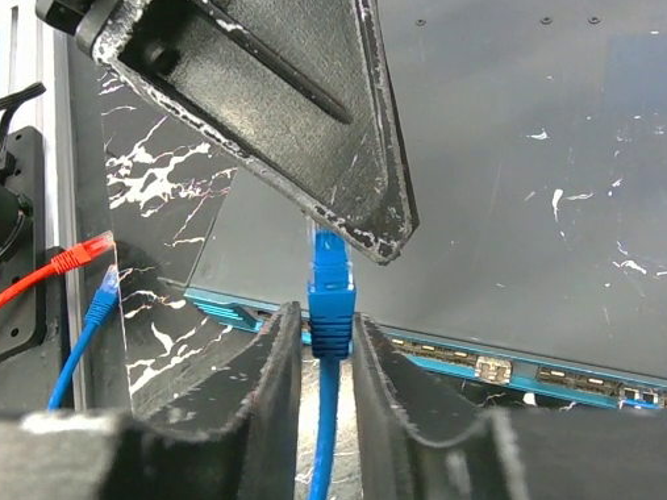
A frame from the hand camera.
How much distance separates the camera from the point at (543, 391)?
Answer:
8.8in
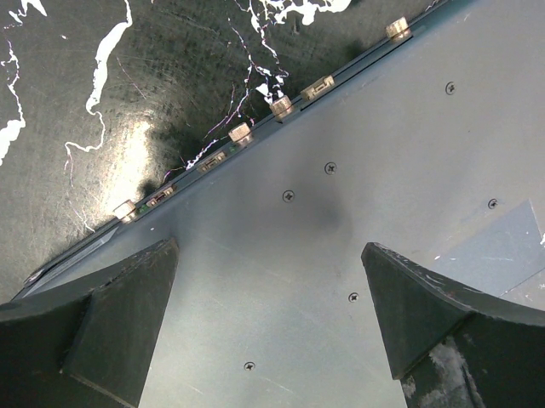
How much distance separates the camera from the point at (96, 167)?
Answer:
7.0in
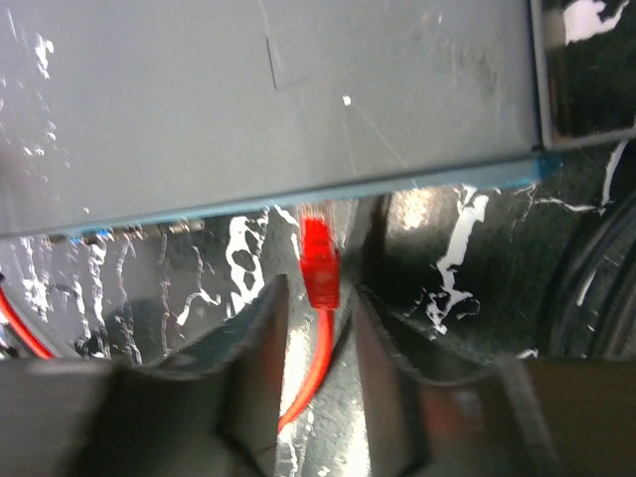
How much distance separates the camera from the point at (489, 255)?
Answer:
4.7in
